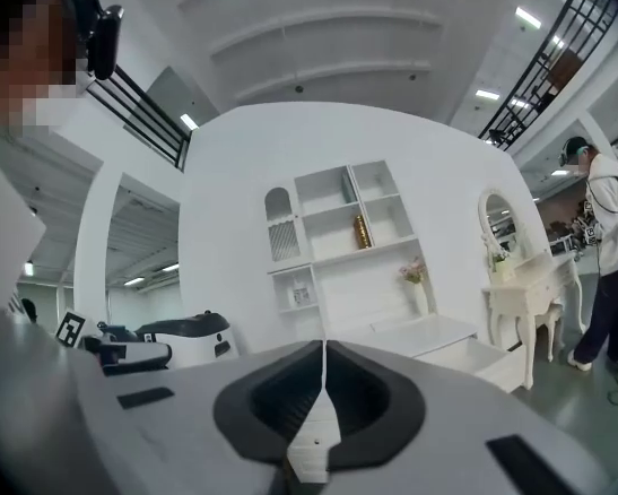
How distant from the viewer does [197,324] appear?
2.839 ft

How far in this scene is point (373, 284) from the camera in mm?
1166

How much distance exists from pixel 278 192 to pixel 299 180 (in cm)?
18.6

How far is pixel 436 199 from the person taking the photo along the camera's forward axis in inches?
47.34

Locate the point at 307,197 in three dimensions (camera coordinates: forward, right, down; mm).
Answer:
(1401, -12, -421)

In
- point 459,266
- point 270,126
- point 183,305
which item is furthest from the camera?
point 270,126

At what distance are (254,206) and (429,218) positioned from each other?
1501 millimetres

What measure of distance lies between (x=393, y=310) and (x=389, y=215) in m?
0.728

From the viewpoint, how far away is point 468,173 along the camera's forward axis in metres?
1.187

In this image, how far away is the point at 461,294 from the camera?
100.6 centimetres

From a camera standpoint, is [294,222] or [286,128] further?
[286,128]

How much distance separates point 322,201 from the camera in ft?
4.495

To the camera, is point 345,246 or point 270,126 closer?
point 345,246

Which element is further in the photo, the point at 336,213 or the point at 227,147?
the point at 227,147

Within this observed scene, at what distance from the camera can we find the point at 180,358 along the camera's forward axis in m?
0.711

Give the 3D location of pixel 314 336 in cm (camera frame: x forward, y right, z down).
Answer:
(117.2, 3.5, 65.9)

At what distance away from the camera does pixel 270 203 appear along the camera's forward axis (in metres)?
1.205

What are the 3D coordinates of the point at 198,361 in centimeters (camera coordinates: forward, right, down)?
(75.1, -62.8, 61.7)

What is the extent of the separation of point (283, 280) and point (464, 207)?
167.3 cm

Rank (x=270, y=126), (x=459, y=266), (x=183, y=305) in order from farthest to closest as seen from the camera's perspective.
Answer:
(x=270, y=126) > (x=183, y=305) > (x=459, y=266)

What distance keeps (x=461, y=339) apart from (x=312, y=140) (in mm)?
1890

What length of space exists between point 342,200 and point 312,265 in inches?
24.40

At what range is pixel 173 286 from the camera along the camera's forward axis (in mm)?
2533
